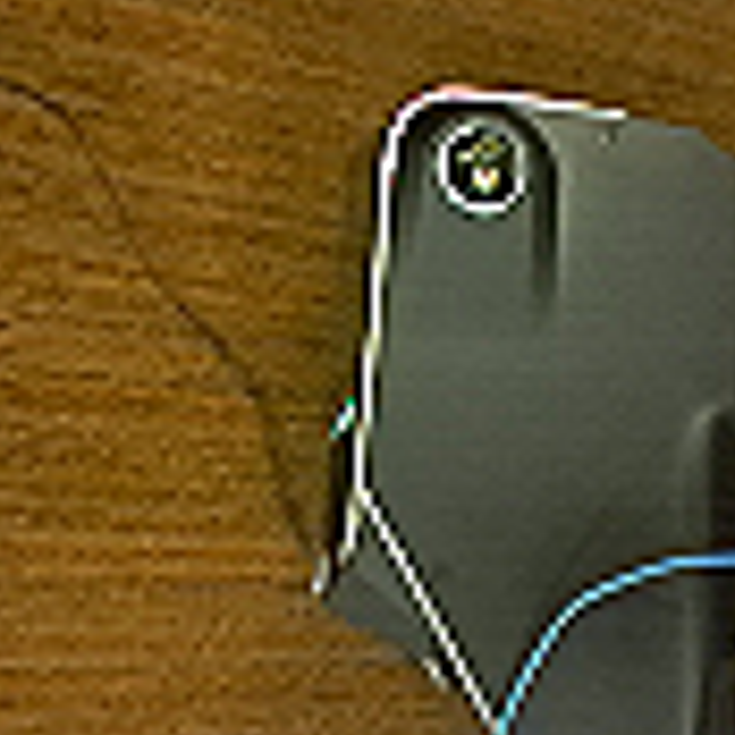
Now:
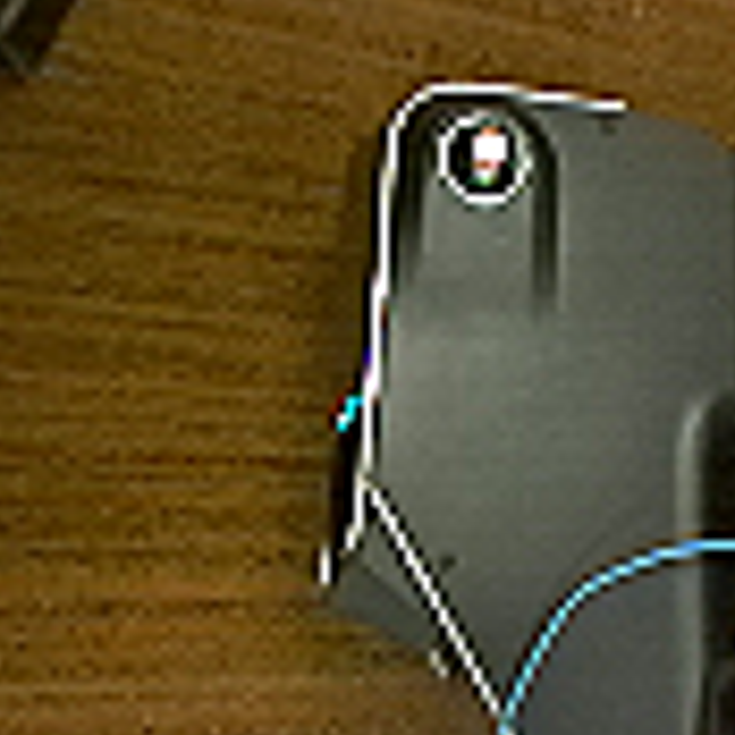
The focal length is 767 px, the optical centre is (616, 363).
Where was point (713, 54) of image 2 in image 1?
[712, 64]
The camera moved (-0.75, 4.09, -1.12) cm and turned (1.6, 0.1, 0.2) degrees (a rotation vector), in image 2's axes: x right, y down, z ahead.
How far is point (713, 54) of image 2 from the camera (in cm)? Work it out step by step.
Match in image 1: (712, 64)
Lens distortion: small
Corrected for the turn = (712, 64) rotated by (-1.6, -0.1, -0.2) degrees = (709, 88)
Shift in y = 88 - 54 = 34 px
Pixels from centre = 88 - 363 = -275 px
Depth = (focal length * move down - pixels from centre * move ahead) / shift = (767 * 4.09 - (-275) * (-1.12)) / 34 = (3137.03 - 308) / 34 = 2829.03 / 34 = 83.2 cm
